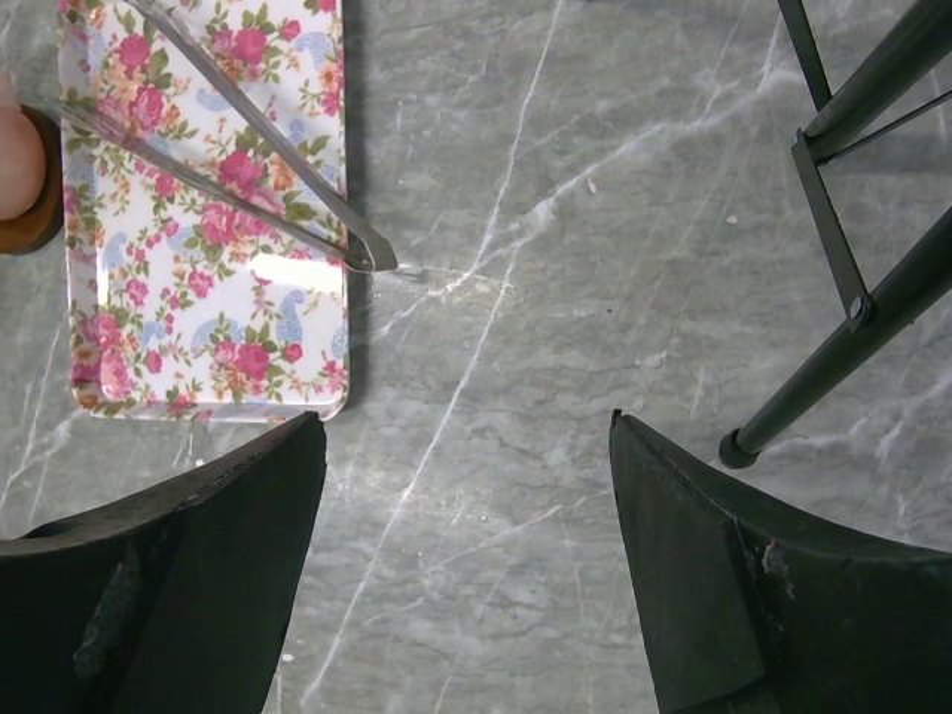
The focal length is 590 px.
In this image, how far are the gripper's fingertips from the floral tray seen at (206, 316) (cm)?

30.4 centimetres.

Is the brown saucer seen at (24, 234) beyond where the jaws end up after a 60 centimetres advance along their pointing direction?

Nope.

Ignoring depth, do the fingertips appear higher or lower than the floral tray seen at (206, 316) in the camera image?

Lower.

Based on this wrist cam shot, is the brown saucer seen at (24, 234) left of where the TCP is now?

Yep.

